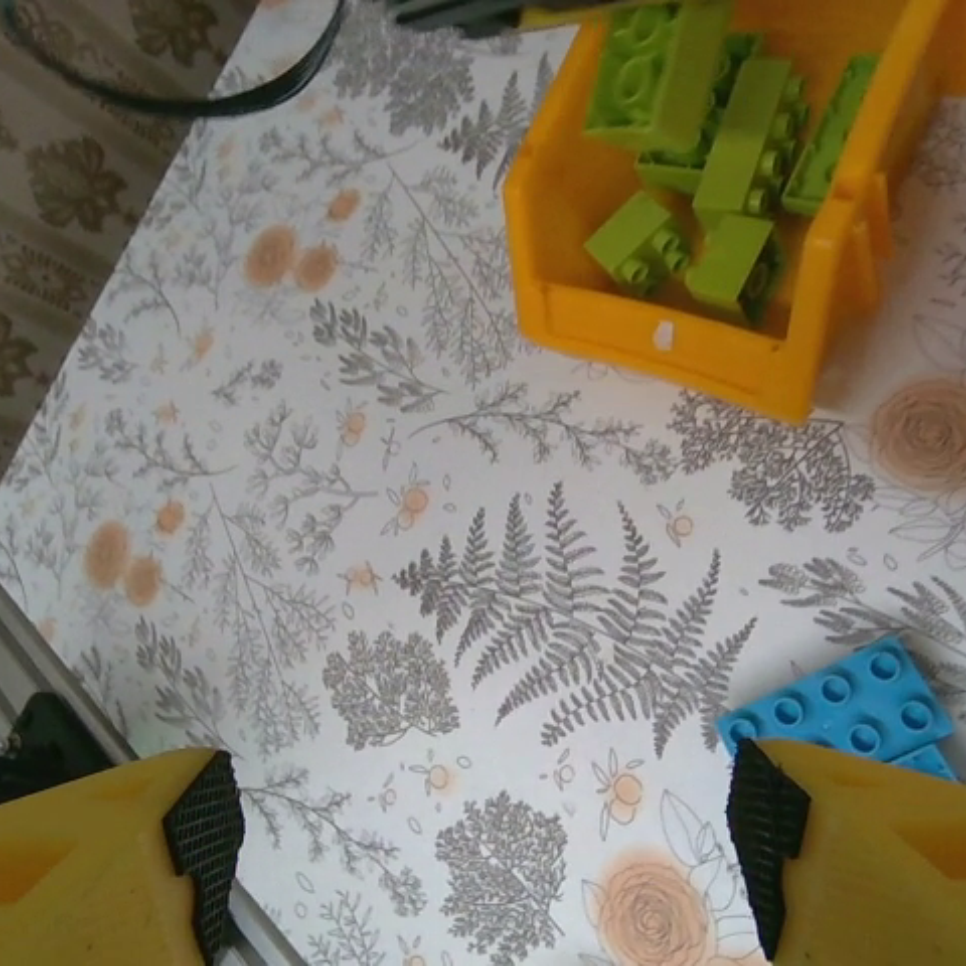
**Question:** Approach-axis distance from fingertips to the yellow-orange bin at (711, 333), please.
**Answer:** 195 mm

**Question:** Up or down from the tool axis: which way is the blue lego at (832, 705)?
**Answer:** down

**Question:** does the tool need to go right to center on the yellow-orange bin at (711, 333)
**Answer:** yes

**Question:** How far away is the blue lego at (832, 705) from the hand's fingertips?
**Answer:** 188 mm

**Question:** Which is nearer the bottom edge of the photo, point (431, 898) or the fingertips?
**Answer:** point (431, 898)

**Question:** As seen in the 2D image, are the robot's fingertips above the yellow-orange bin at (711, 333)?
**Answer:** no

